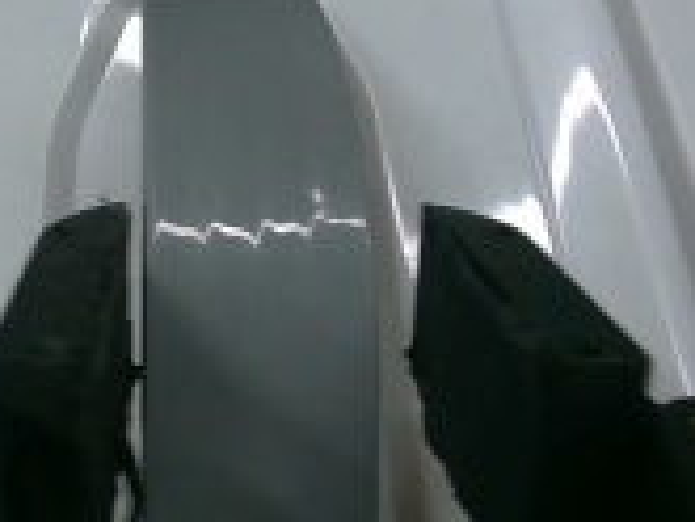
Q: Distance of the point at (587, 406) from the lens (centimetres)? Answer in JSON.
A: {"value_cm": 8.1}
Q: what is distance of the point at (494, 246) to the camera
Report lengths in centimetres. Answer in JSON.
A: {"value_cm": 10.1}
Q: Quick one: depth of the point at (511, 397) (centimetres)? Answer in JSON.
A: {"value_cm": 8.5}
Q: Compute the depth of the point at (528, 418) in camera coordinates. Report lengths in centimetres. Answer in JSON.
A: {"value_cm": 8.3}
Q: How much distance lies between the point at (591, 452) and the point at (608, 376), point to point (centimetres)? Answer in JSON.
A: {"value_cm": 0.7}
